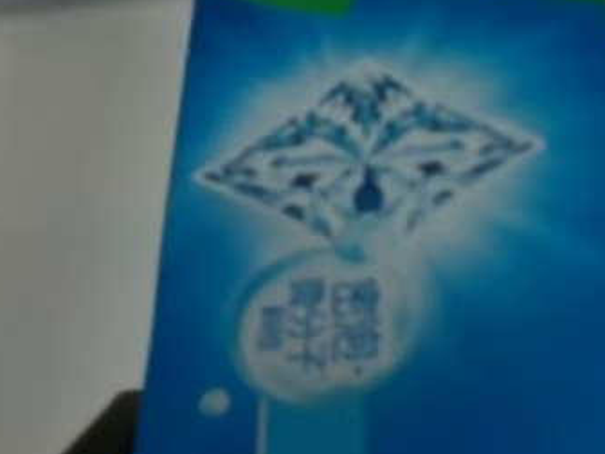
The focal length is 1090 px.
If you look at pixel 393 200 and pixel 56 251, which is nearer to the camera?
pixel 393 200

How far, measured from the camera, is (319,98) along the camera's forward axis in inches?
4.46

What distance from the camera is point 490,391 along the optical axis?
0.09 meters

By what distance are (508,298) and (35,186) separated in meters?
0.33

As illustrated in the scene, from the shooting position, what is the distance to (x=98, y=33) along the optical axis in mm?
442

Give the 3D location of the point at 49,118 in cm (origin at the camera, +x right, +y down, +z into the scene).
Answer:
(-9.5, -4.1, 42.2)

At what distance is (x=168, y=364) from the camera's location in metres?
0.10

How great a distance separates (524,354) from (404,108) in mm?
30

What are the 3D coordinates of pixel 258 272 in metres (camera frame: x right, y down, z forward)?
(-0.004, 0.004, 0.102)

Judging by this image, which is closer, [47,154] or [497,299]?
[497,299]

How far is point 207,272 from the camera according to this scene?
0.337 ft

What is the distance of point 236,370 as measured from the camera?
9.6 centimetres

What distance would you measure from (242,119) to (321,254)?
20mm

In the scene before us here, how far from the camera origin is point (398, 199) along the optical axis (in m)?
0.10

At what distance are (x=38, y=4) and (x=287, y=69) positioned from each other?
0.36 m

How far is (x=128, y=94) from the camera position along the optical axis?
42.6 cm

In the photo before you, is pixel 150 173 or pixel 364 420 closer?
pixel 364 420

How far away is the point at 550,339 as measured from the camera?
93mm

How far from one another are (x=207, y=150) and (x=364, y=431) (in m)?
0.04

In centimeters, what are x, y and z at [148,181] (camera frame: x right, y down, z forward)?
(-5.6, -1.7, 40.5)
